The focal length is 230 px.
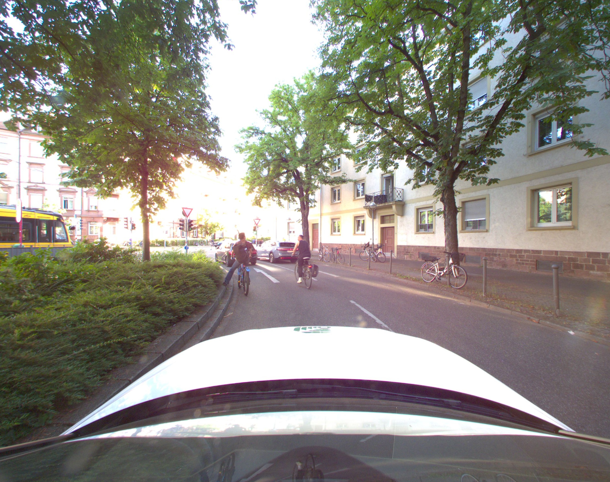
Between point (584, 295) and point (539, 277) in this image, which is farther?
point (539, 277)

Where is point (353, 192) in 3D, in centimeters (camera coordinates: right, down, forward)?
(398, -411, 2035)

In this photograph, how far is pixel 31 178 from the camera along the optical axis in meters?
32.5

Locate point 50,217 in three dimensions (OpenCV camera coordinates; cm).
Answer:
(-1813, -153, 1596)

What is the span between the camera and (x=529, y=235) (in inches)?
368

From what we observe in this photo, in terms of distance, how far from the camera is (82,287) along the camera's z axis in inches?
149

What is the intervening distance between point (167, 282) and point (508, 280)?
1023 centimetres

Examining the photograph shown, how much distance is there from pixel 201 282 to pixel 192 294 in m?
0.74

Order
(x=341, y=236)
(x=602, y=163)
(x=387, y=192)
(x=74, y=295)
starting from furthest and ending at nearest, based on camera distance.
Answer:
1. (x=341, y=236)
2. (x=387, y=192)
3. (x=602, y=163)
4. (x=74, y=295)

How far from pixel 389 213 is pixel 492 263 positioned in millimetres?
7498

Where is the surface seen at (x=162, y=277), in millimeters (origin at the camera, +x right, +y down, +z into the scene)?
(-3032, 772, 4727)

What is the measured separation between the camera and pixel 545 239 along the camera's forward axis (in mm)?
8838

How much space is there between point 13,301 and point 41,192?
4629 centimetres

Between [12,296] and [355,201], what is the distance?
19.4 m

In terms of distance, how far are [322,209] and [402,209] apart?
30.6 ft

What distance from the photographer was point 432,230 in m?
14.1

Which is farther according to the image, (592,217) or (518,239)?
(518,239)

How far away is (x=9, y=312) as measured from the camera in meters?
2.75

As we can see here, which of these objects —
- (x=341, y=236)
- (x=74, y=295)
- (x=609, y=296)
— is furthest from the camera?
(x=341, y=236)

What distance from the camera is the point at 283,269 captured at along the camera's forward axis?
38.7 feet

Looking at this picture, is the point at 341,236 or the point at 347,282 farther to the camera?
the point at 341,236

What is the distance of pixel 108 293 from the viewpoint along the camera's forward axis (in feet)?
11.2

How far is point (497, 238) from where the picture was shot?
10589 mm
